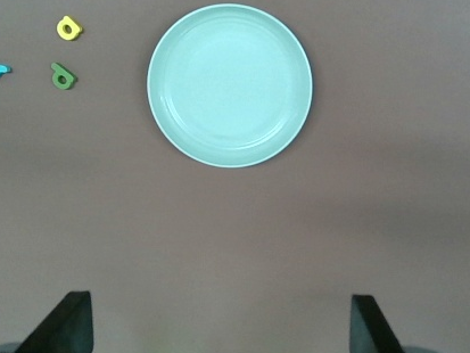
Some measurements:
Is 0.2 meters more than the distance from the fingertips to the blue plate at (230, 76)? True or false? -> False
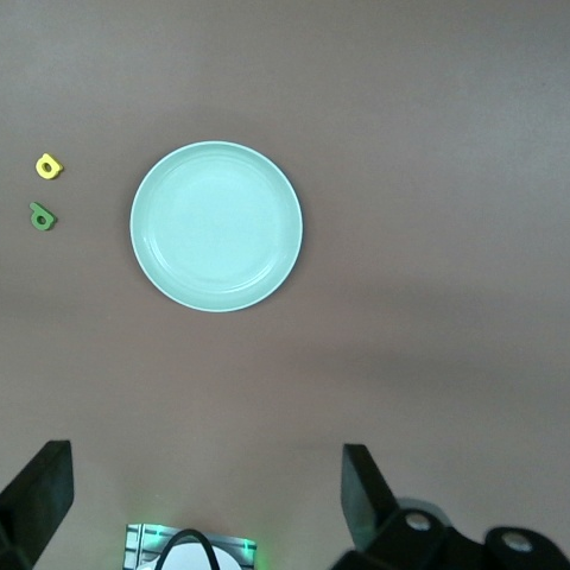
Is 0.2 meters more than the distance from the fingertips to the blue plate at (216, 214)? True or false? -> False
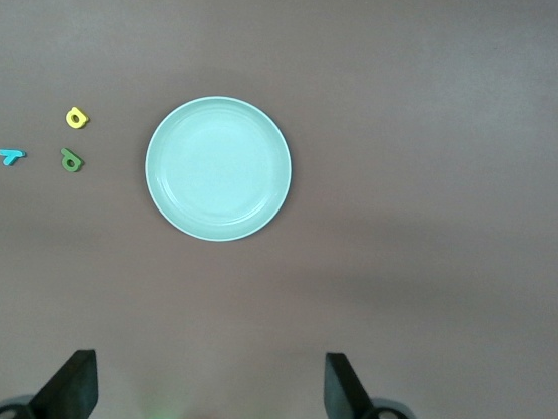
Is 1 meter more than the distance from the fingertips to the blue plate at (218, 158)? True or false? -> True
